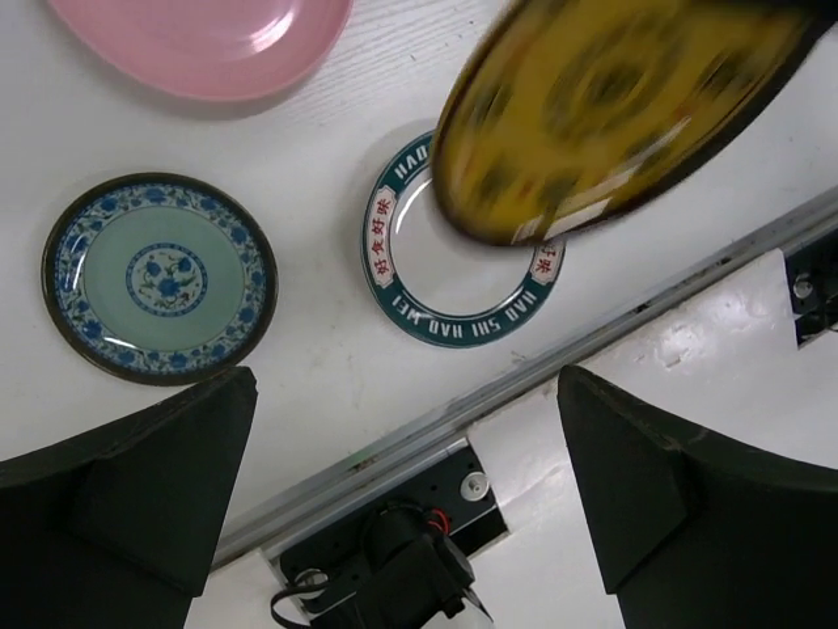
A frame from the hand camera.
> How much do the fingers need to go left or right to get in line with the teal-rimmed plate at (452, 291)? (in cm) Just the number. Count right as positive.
+3.2
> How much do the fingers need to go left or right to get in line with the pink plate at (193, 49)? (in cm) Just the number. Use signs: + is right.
-14.7
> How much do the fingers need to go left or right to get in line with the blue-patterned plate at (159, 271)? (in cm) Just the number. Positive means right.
-18.2
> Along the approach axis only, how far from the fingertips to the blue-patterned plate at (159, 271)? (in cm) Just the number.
17.7
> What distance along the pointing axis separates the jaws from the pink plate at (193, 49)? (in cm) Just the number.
27.4
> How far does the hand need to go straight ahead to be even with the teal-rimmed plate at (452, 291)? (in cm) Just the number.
21.1
